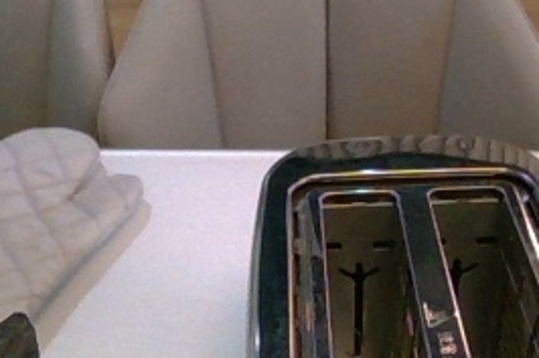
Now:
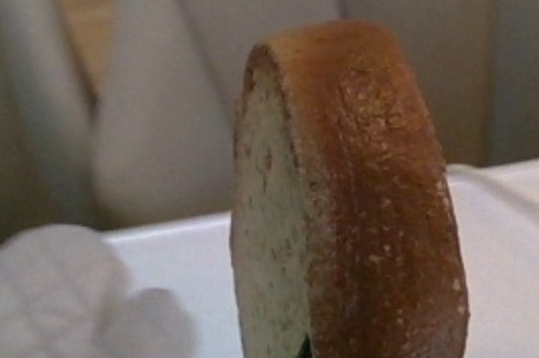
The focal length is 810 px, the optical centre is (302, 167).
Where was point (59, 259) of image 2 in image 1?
[55, 144]
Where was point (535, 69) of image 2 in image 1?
[474, 113]
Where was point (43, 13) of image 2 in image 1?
out of view
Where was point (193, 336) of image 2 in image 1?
[148, 216]
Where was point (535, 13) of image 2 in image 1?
[479, 64]
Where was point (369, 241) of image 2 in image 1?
moved
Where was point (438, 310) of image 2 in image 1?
moved
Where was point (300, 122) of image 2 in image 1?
moved
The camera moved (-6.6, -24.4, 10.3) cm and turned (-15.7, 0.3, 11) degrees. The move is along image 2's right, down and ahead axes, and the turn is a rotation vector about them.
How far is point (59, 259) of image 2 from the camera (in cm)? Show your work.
Match in image 1: (55, 144)
Lens distortion: small
With the camera's turn undone = (55, 144) rotated by (15.7, -0.3, -11) degrees = (19, -33)
Disparity in y = -33 - 259 = -292 px
Pixels from centre = -33 - 167 = -200 px
Depth = (focal length * move down - pixels from centre * move ahead) / disparity = (810 * (-24.4) - (-200) * 10.3) / (-292) = (-19764 - (-2060)) / (-292) = -17704 / (-292) = 60.6 cm
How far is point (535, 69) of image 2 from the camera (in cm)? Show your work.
Match in image 1: (474, 113)
Lens distortion: small
With the camera's turn undone = (474, 113) rotated by (15.7, -0.3, -11) degrees = (444, -153)
Disparity in y = -153 - 69 = -222 px
Pixels from centre = -153 - 167 = -320 px
Depth = (focal length * move down - pixels from centre * move ahead) / disparity = (810 * (-24.4) - (-320) * 10.3) / (-222) = (-19764 - (-3296)) / (-222) = -16468 / (-222) = 74.2 cm
